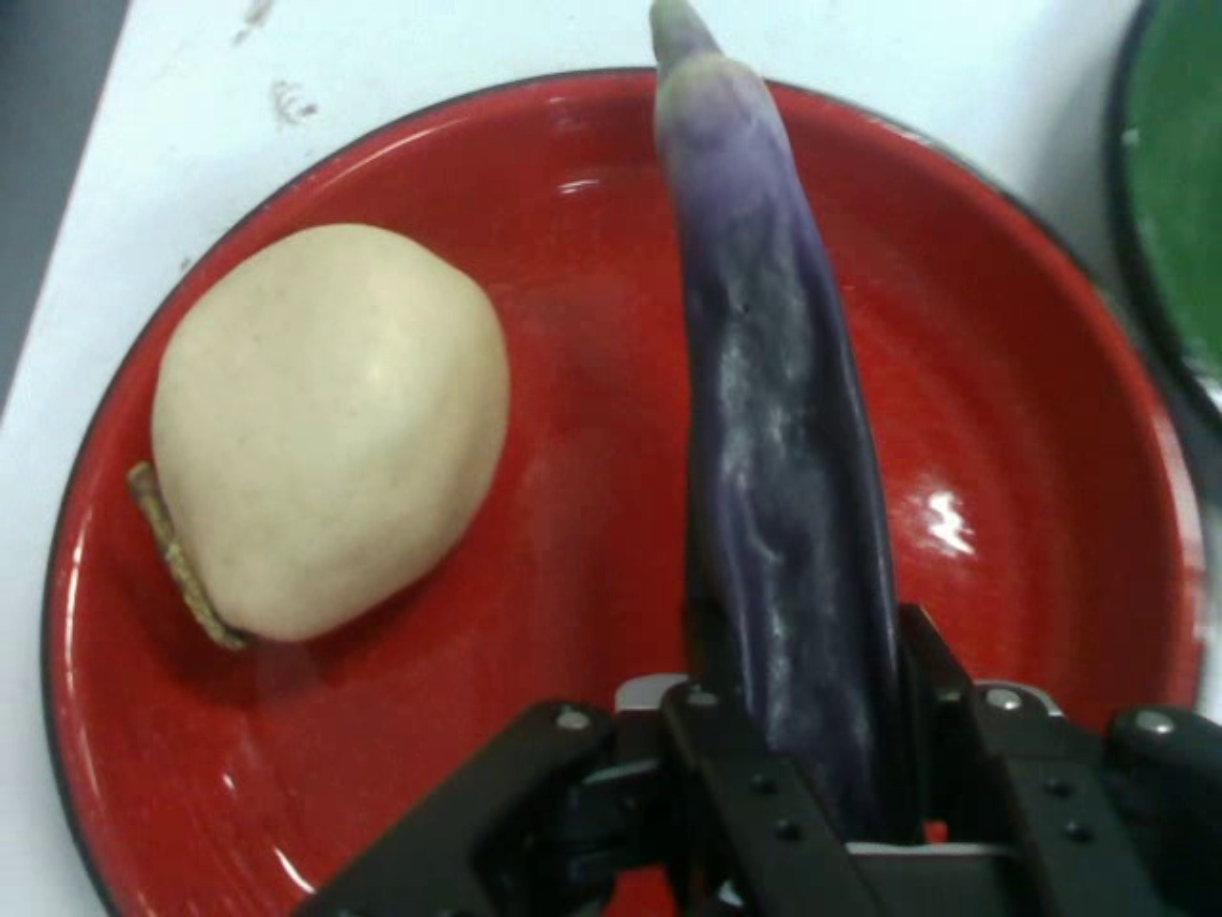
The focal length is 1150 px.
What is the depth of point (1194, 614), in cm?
23.1
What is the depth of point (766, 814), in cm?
10.6
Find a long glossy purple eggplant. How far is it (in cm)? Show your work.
Position in the image: (776, 438)
Edge pixels: (689, 434), (865, 409)
Apparent size = sqrt((865 - 689)**2 + (434 - 409)**2) = 178 px
True size ~ 2.7 cm
Depth = focal length * true size / apparent size = 1150 * 2.7 / 178 = 17.4 cm
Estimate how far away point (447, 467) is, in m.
0.24
